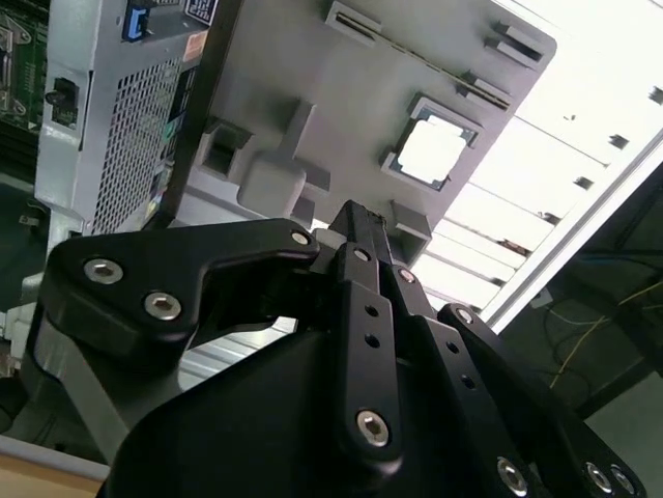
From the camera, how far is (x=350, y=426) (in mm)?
61

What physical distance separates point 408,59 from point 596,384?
6.036ft

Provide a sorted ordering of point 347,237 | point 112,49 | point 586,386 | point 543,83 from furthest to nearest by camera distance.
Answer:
point 586,386 → point 543,83 → point 112,49 → point 347,237

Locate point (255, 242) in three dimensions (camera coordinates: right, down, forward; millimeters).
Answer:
(-18, -1, 101)

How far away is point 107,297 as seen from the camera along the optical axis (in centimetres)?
6.7

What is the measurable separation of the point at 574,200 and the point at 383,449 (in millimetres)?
373

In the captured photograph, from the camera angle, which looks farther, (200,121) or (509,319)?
(509,319)

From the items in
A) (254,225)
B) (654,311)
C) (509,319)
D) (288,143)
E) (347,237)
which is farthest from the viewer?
(654,311)

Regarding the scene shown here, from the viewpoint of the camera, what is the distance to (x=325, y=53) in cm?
29.9

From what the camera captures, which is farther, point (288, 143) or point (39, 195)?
point (288, 143)

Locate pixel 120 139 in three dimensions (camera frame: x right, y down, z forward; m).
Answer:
(-0.110, -0.056, 0.214)

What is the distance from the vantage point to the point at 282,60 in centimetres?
30.3

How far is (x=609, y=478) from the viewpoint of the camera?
3.05 inches

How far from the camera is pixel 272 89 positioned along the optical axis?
314 mm

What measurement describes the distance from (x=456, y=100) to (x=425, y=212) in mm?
98

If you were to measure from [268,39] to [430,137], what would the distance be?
0.140 meters

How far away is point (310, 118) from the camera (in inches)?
12.77

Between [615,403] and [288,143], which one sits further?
[615,403]

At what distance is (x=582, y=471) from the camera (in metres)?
0.076

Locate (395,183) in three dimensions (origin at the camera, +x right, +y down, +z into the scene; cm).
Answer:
(5.6, -5.4, 35.1)

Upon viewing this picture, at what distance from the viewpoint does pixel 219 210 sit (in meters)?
0.378

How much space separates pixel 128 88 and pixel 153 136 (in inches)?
2.74

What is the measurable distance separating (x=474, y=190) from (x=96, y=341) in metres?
0.340
